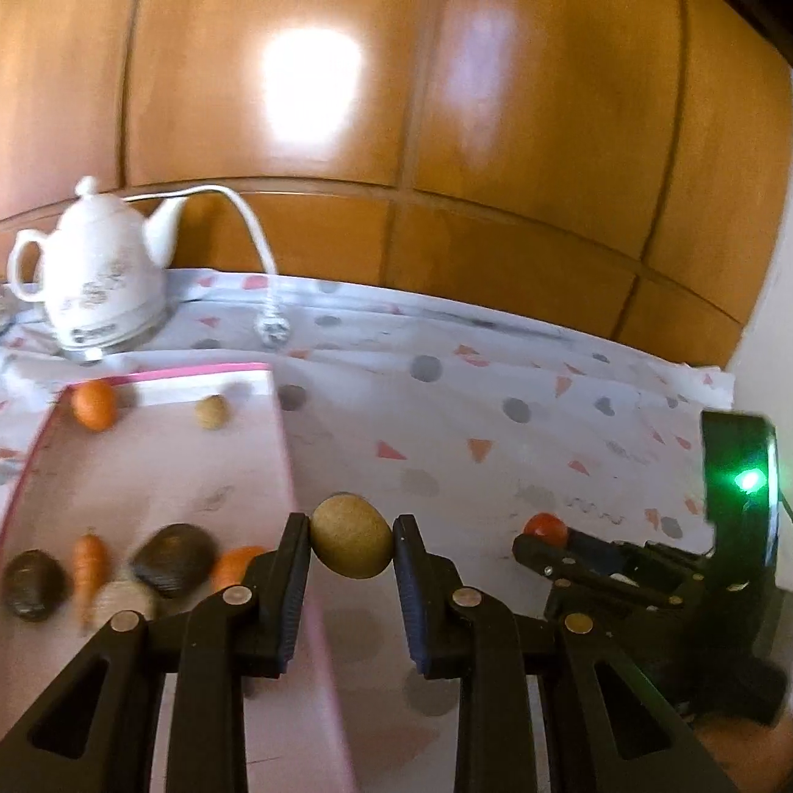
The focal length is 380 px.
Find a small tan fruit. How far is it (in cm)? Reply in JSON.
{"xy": [351, 535], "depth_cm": 11.0}
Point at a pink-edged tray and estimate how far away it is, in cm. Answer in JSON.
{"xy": [137, 477], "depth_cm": 22.7}
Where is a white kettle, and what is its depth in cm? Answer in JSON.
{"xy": [107, 257], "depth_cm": 28.7}
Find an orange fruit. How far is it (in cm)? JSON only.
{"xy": [93, 400], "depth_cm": 23.7}
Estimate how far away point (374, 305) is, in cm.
46.0
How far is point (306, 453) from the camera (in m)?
0.265
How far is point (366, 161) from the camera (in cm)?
36.8
